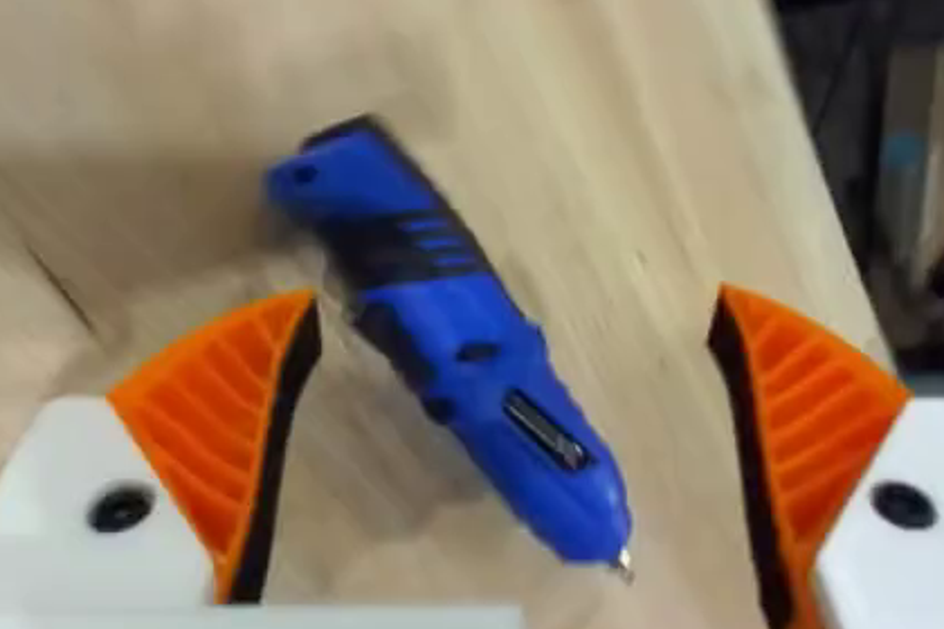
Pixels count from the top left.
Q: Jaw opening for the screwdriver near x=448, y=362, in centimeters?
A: ~4.8 cm
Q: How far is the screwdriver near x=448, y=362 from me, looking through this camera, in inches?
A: ~10.9 in
